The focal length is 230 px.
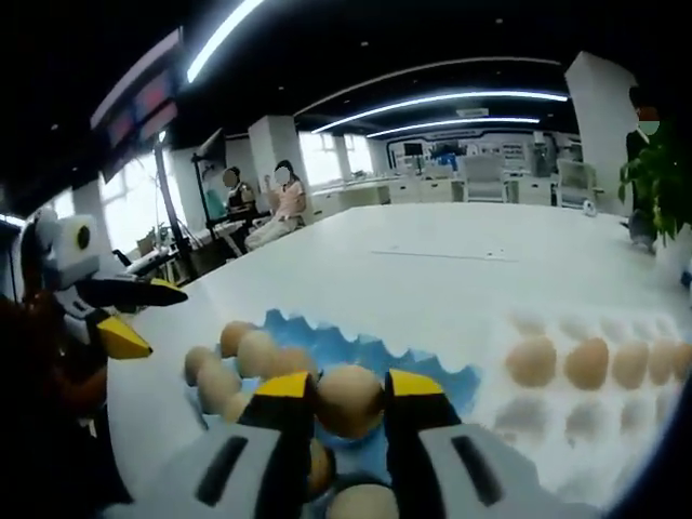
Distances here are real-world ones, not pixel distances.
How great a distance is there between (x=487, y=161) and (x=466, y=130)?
5102 mm

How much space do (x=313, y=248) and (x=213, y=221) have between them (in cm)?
143.8

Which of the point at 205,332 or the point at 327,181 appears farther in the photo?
the point at 327,181

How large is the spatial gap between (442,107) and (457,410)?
667.7 centimetres

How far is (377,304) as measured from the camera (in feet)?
0.969

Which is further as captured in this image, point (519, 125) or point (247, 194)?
point (519, 125)

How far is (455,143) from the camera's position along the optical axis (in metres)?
4.347

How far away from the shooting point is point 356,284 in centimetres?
36.0

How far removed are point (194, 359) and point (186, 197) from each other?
15.421ft

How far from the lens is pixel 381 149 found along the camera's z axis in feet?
20.199

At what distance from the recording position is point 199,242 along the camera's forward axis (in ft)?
5.471

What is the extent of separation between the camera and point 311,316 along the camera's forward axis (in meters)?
0.299

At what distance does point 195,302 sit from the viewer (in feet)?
1.363

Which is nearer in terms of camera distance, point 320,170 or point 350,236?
point 350,236

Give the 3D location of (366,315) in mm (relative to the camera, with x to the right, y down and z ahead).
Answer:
(21, 60, 279)

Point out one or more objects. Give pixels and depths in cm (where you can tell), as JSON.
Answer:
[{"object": "white worktop", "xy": [433, 270], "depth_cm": 35.0}, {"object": "blue moulded egg tray", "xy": [460, 387], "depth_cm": 12.7}, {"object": "white tray", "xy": [589, 416]}, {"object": "brown egg", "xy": [348, 399], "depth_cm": 9.1}]

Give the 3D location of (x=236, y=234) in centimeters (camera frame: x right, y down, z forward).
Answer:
(-112.5, -32.9, 205.4)

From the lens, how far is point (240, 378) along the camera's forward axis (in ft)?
0.511
